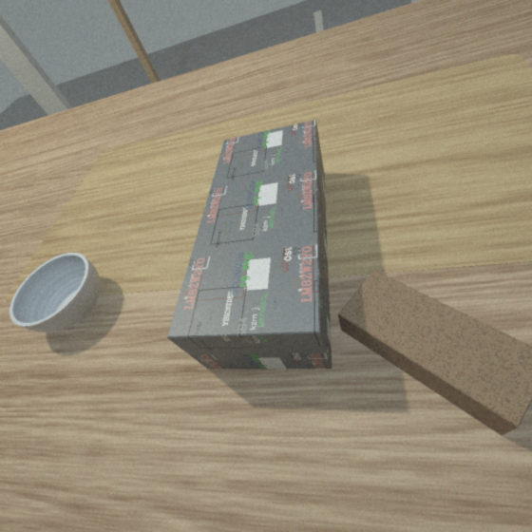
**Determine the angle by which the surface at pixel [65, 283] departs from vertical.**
38°

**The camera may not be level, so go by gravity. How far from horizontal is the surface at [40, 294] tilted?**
70°

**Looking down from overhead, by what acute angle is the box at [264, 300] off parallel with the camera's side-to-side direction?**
85°

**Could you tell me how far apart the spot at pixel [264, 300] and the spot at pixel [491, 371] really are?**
5.5 inches

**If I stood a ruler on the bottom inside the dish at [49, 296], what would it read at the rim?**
1.4 inches

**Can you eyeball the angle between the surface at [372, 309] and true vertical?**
90°

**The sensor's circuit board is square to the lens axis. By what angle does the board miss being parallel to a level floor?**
40°

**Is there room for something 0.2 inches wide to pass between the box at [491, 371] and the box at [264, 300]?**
yes

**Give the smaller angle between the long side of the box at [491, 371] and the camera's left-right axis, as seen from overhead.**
44°

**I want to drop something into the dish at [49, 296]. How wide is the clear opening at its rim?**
3.3 inches

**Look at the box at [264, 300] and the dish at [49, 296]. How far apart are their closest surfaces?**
5.4 inches

